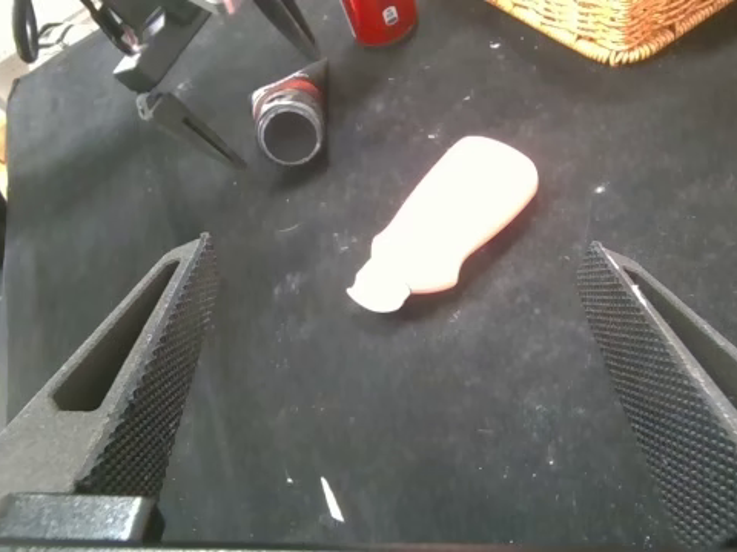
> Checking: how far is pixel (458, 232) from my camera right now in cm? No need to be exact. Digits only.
26
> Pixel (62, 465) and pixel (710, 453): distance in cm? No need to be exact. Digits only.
10
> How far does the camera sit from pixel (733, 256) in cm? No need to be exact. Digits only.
23
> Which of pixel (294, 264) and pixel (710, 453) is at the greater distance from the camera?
pixel (294, 264)
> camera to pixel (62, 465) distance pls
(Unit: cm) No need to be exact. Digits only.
7
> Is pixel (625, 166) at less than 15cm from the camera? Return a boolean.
false
